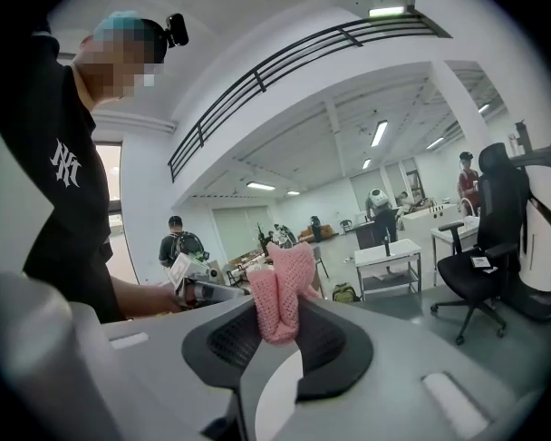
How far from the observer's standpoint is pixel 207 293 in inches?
9.31

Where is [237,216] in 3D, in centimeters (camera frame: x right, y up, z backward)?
(-136.9, 15.1, -490.3)

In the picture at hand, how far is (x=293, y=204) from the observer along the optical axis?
21.132ft

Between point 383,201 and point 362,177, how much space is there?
3620 millimetres

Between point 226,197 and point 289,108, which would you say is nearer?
point 289,108

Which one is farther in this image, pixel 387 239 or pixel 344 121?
pixel 344 121

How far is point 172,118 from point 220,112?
2283mm

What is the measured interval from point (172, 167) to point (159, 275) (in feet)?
9.004

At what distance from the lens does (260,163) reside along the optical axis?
3076 millimetres

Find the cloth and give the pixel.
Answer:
[281, 294]

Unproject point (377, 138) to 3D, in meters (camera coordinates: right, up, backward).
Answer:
(2.296, 1.879, -2.424)

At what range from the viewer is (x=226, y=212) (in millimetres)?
4528

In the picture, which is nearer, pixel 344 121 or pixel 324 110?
pixel 324 110

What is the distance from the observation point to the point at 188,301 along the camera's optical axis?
0.241 metres

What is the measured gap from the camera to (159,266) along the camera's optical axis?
8.166ft

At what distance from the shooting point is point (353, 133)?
8.708 feet

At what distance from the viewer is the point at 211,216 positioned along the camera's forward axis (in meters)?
4.016

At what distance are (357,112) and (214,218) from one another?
4471 millimetres
